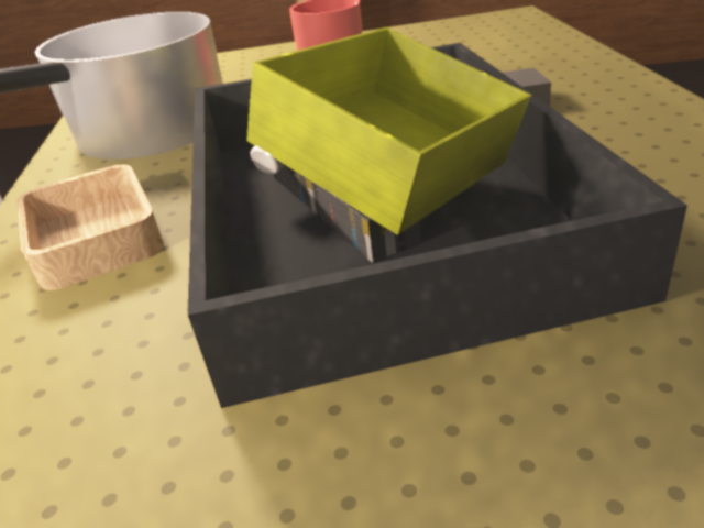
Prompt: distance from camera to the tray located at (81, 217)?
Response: 59.9 centimetres.

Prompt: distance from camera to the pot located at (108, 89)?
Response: 66.5 centimetres.

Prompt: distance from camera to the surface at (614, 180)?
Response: 41.6 centimetres.

